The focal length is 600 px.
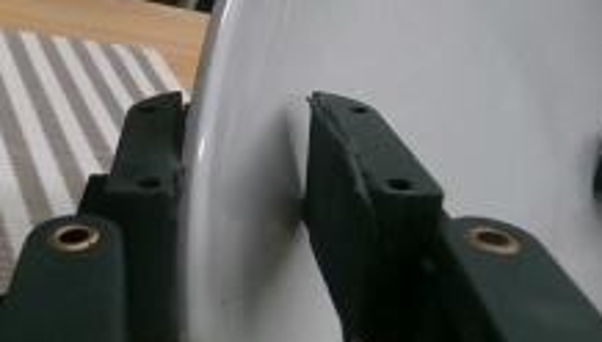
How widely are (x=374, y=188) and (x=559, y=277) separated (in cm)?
2.1

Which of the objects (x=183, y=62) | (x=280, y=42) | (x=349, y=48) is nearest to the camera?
(x=280, y=42)

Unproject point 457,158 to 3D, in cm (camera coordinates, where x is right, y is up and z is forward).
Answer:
(4.3, 0.4, 18.1)

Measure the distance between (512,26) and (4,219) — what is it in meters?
0.201

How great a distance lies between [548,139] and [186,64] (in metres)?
0.295

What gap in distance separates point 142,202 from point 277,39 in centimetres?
4.1

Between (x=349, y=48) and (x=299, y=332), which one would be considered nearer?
(x=299, y=332)

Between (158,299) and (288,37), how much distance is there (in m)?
0.052

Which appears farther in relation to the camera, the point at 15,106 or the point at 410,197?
the point at 15,106

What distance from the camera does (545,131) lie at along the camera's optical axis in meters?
0.210

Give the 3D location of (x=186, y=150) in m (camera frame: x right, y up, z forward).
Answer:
(-0.016, 0.003, 0.082)

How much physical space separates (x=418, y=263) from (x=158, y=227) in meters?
0.032

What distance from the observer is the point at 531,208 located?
20.2 centimetres

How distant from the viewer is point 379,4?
0.140 m

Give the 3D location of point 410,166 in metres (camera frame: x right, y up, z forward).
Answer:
(0.014, 0.001, 0.082)

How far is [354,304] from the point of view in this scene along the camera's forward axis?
81mm

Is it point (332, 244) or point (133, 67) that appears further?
point (133, 67)

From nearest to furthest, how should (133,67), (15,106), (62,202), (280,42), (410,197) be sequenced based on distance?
(410,197), (280,42), (62,202), (15,106), (133,67)

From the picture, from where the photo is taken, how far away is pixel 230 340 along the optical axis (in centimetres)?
8.6

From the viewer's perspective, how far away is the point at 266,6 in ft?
0.309

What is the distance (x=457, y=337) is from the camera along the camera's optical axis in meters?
0.072

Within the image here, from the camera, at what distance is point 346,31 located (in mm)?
129

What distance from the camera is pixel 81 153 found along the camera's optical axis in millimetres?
295
